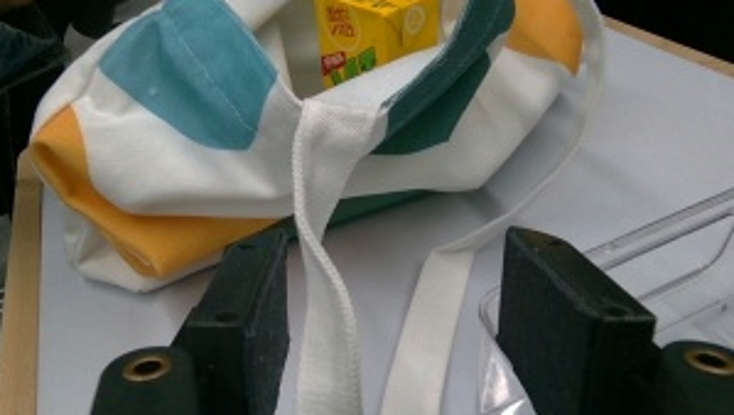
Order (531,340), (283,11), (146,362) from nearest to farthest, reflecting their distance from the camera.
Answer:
(146,362) → (531,340) → (283,11)

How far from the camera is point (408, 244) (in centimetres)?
29.9

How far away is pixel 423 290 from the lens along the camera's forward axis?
0.270 m

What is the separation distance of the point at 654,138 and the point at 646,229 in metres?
0.214

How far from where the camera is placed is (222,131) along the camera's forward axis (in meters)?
0.235

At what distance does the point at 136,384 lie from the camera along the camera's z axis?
62 millimetres

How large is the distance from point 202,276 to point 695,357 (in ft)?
0.840

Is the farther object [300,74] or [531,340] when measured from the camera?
[300,74]

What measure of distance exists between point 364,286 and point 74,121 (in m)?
0.157

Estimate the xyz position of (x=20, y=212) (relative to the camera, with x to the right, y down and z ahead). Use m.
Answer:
(-0.241, 0.003, 0.362)

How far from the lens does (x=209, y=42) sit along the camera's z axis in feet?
0.770

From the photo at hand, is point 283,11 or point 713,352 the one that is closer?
point 713,352

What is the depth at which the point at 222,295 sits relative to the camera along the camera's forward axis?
0.078 m

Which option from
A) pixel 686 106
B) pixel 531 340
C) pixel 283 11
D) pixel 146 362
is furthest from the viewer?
pixel 686 106

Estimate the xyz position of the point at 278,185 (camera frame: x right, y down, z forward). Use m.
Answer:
(-0.040, -0.010, 0.238)

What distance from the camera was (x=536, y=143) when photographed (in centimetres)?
36.9

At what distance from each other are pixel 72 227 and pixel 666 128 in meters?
0.382

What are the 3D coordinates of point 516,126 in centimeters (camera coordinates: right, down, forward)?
(8.5, -4.6, 31.0)

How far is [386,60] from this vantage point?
29.1cm

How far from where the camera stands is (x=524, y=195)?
1.072 ft

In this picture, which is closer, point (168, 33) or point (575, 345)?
point (575, 345)

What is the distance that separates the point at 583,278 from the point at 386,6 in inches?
9.15

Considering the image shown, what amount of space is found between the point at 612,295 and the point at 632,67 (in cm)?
43.8
